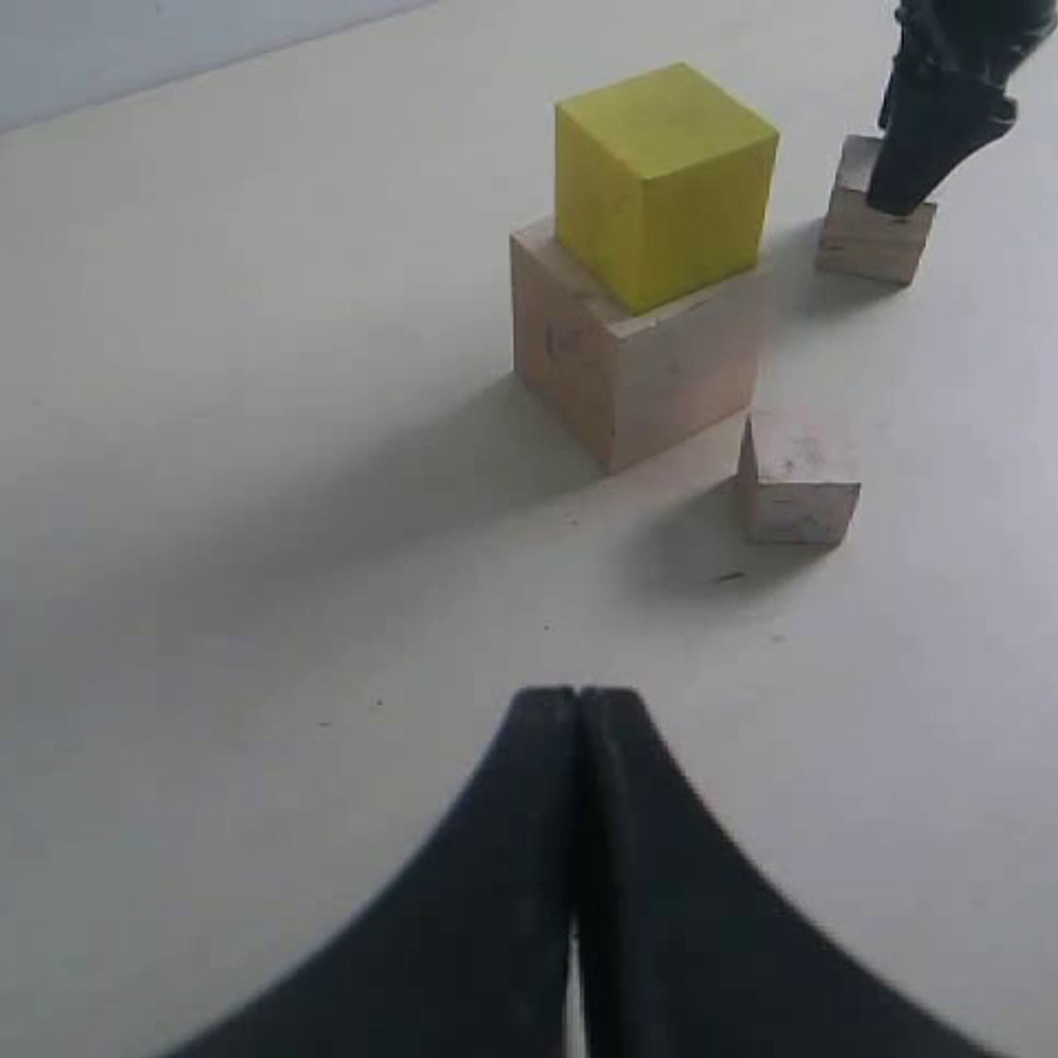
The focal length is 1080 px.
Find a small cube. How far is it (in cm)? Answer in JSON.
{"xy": [796, 490], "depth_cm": 42.2}
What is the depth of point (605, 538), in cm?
44.8
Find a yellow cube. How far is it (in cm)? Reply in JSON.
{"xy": [664, 164], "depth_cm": 37.8}
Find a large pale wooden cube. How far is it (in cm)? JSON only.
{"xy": [635, 384], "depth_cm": 43.5}
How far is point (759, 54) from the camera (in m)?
0.708
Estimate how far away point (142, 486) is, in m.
0.462
